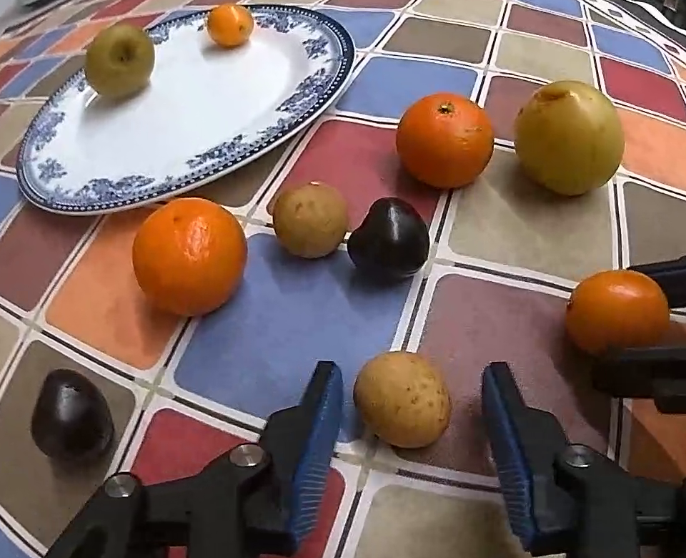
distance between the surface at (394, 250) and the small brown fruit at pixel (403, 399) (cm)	5.2
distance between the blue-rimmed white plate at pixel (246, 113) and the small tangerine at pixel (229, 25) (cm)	9.1
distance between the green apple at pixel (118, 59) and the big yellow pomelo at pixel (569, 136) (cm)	24.9
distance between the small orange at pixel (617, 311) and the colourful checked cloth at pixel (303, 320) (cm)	10.1
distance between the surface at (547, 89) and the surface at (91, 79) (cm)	25.3
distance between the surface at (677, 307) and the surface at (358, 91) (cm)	19.1
